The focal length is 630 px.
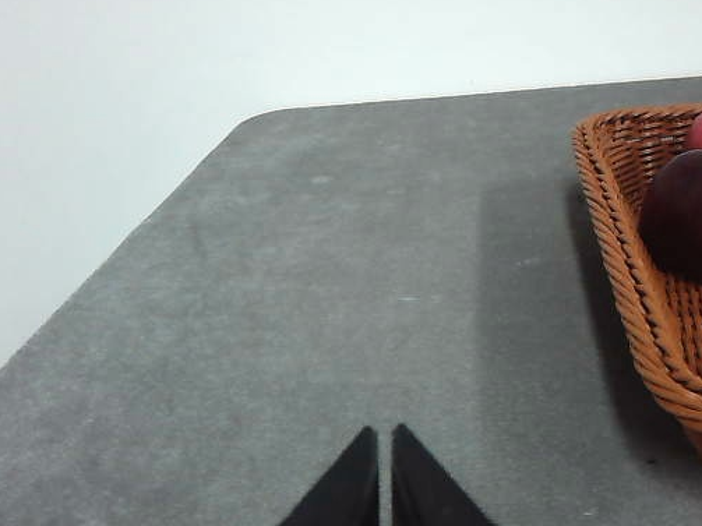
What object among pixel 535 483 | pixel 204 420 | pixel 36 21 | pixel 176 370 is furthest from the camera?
pixel 36 21

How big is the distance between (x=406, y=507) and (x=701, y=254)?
27.5cm

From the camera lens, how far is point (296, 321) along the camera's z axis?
1.210ft

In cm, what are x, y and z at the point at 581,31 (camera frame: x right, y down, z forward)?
(23.7, -23.9, 65.6)

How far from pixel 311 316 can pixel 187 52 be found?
1.567 feet

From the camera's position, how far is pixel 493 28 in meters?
0.670

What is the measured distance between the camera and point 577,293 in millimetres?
353

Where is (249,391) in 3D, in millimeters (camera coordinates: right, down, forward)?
(-51, 65, 321)

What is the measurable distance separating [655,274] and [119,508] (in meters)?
0.285

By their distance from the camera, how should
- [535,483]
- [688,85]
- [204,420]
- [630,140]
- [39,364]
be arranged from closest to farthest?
1. [535,483]
2. [204,420]
3. [39,364]
4. [630,140]
5. [688,85]

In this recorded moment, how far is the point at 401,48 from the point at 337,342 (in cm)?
44.8

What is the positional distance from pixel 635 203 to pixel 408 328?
0.577 ft

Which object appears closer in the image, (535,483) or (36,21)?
(535,483)

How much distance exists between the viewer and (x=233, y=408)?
31.2 centimetres

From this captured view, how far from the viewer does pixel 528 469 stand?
0.253 m

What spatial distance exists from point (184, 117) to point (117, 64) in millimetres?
91

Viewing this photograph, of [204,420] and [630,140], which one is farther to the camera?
[630,140]

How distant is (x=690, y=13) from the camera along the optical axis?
2.070 ft

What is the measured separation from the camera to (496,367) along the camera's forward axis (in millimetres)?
309

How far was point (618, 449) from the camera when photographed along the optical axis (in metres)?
0.254

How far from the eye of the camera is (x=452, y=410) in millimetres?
288

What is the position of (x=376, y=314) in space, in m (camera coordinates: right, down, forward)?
(0.015, 0.030, 0.365)
